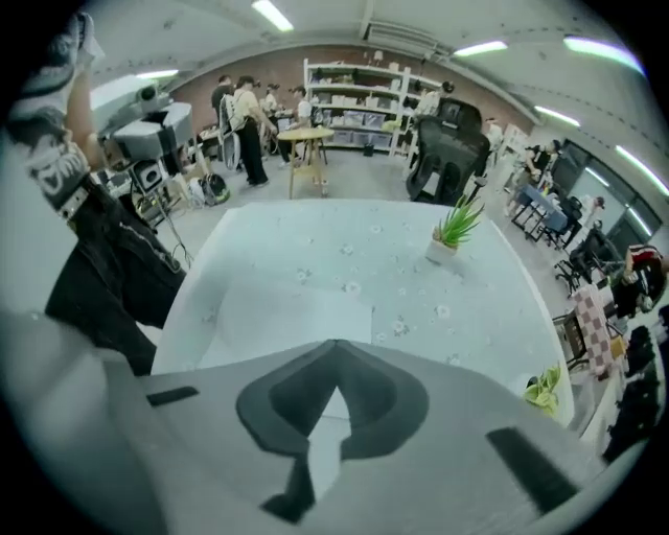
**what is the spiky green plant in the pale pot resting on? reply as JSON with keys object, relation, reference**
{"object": "spiky green potted plant", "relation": "on", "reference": "pale floral-patterned table"}

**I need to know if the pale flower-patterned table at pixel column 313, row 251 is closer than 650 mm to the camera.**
yes

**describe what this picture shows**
A fisheye view from a gripper over a pale floral-patterned table with a potted plant on it, in a busy room with people, shelves, chairs and other tables.

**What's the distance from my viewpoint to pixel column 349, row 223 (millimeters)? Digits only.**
330

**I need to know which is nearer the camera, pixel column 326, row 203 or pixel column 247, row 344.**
pixel column 247, row 344

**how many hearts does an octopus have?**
Three hearts

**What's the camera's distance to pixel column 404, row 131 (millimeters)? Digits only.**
2854

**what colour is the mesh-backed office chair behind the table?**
The office chair is black.

